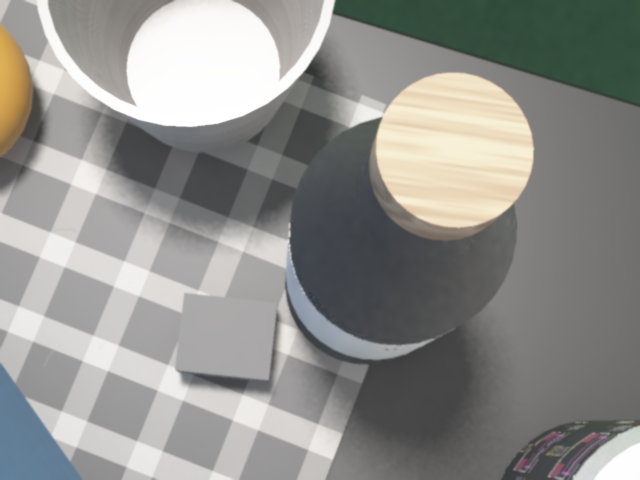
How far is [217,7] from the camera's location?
18.69 inches

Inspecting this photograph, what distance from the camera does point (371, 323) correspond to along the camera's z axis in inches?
12.56

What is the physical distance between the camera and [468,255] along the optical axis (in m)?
0.29

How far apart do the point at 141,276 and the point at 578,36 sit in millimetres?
453

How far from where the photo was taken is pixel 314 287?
1.060 ft

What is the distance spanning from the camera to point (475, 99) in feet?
0.78

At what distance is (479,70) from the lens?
482mm

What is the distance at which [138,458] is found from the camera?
1.487ft

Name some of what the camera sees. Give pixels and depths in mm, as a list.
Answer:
- bottle (408, 220): 242 mm

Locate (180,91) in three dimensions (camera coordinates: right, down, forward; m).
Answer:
(-0.052, -0.056, 0.470)

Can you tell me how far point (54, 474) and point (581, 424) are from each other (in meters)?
0.18

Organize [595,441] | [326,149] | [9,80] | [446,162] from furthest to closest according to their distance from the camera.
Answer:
[9,80]
[595,441]
[326,149]
[446,162]

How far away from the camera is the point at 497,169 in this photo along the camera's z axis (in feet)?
0.78

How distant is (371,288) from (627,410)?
0.650ft

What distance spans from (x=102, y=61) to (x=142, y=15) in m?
0.04

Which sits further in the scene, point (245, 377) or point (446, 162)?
point (245, 377)

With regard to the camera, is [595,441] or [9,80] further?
[9,80]

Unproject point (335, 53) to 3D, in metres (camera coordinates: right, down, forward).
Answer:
(0.006, -0.072, 0.481)
